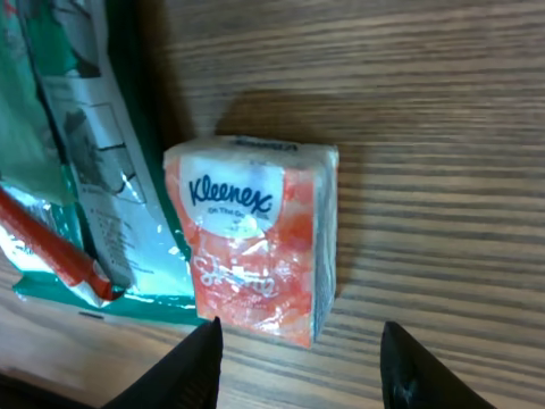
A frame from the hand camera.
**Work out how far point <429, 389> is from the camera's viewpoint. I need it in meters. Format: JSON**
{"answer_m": 0.059}

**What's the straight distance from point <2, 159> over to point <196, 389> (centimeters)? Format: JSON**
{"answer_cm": 11.5}

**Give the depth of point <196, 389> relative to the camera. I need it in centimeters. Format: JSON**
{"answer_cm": 7.6}

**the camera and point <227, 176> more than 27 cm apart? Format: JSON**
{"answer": false}

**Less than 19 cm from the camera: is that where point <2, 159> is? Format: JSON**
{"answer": true}

